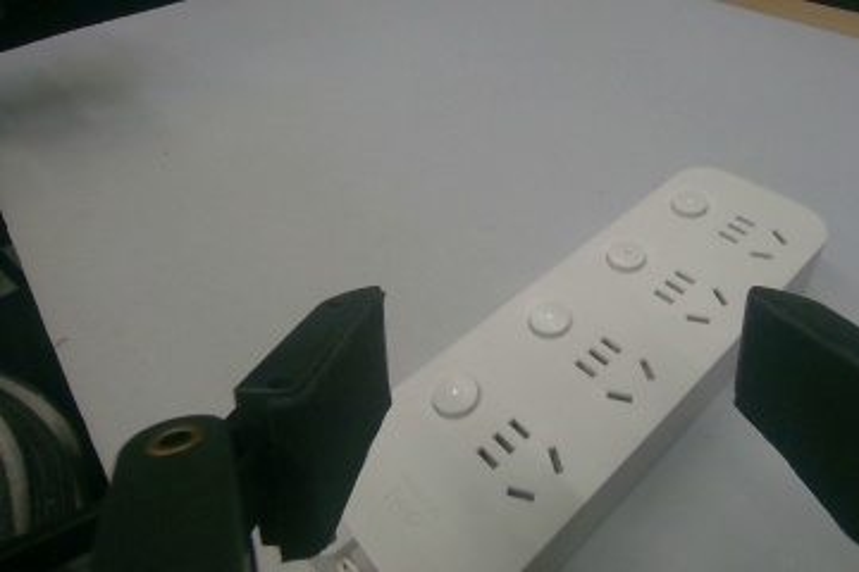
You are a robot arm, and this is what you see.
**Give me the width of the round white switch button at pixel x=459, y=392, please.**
1.4 cm.

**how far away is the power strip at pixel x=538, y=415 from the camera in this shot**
15.7 cm.

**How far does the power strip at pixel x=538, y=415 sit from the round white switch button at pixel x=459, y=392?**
2.5 cm.

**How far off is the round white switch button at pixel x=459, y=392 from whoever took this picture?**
16.2 cm.

